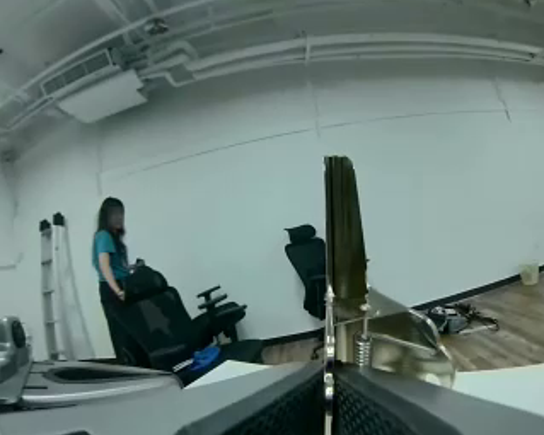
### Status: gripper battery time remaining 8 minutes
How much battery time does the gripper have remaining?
8 minutes

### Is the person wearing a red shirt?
No, the person's shirt is blue-green.

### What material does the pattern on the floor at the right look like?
Wood

### What's the distance to the surface at (360,270) from the camera position (m)? Number only.
0.11

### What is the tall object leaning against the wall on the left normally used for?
It is a ladder, used for climbing up to reach high places.

